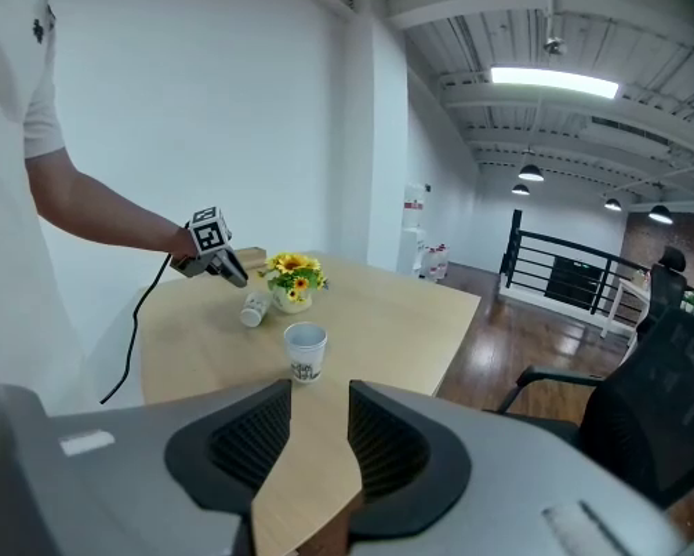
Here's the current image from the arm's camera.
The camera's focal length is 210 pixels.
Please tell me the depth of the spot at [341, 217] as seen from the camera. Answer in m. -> 1.53
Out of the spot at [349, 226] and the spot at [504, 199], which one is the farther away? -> spot at [504, 199]
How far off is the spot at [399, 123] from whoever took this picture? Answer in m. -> 1.41
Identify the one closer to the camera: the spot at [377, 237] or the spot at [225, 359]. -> spot at [225, 359]
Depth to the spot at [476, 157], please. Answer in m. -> 4.69
